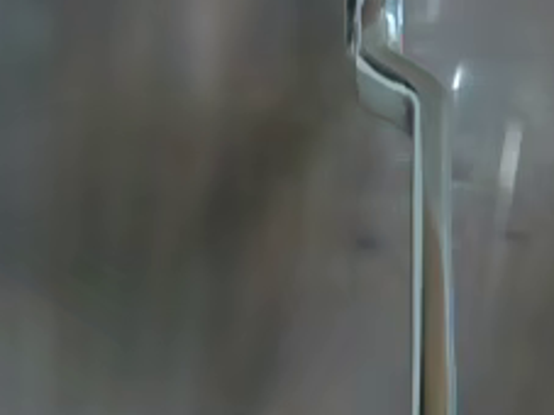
is the camera less than 70 mm away from the spot at pixel [394, 240] Answer: no
Is the spot at pixel [257, 3] more than 400 mm from where the picture was taken? Answer: no
Who is nearer to the camera, the spot at pixel [228, 357] or the spot at pixel [479, 84]? Answer in a sentence. Answer: Out of the spot at pixel [228, 357] and the spot at pixel [479, 84], closest to the camera is the spot at pixel [479, 84].
Camera-to-spot at pixel [308, 196] range, in millimeters? Answer in a sentence. Answer: The spot at pixel [308, 196] lies at roughly 172 mm from the camera.
Compute the depth of the spot at pixel [506, 45] in camera coordinates. (Unit: millimeters) Answer in a sentence. Answer: The spot at pixel [506, 45] appears at a camera distance of 152 mm.
